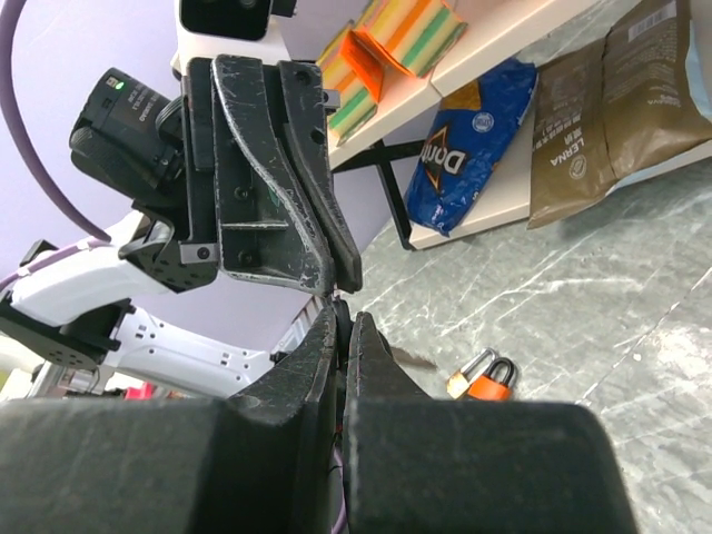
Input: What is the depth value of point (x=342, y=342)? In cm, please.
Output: 12 centimeters
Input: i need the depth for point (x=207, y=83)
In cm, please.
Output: 20 centimeters
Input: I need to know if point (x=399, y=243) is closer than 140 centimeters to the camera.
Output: yes
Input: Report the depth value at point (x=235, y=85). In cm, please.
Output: 19 centimeters
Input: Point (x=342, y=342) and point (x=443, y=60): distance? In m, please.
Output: 0.39 meters
